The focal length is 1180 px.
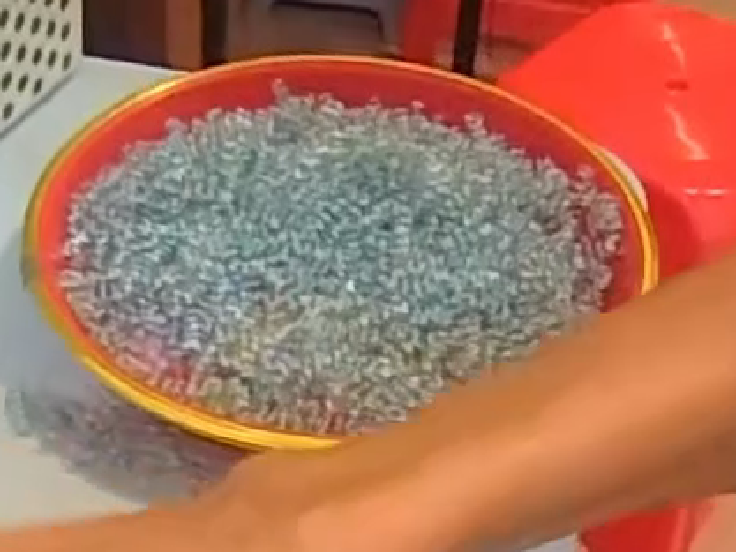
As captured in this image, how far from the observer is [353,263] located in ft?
1.378

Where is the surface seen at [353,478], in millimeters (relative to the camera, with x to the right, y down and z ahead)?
(-3, 43, 251)

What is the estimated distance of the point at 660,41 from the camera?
1115 millimetres

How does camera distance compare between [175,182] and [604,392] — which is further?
[175,182]

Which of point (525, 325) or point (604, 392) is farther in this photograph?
point (525, 325)

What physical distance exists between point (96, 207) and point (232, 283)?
6.2cm

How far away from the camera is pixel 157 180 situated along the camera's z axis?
0.427m

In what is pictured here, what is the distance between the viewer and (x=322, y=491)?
0.247 meters

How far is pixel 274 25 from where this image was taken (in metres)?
2.152

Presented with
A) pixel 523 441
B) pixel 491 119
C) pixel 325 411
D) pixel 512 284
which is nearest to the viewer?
pixel 523 441

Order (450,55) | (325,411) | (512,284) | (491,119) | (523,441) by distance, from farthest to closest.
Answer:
(450,55), (491,119), (512,284), (325,411), (523,441)

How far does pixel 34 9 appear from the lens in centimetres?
47.9

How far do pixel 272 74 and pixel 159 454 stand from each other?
18.4 cm

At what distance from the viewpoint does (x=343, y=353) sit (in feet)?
1.286

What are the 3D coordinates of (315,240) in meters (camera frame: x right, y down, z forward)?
(-0.019, -0.013, 0.423)

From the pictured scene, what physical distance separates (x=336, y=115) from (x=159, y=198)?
0.089 metres

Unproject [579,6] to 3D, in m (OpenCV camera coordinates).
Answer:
(0.342, -0.437, 1.947)

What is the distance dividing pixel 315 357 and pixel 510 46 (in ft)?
5.621

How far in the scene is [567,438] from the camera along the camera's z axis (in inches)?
10.21

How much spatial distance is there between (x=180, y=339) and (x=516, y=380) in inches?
5.90

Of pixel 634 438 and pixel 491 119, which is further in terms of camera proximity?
pixel 491 119

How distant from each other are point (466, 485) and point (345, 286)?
173mm

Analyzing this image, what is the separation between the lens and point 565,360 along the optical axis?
0.278 metres
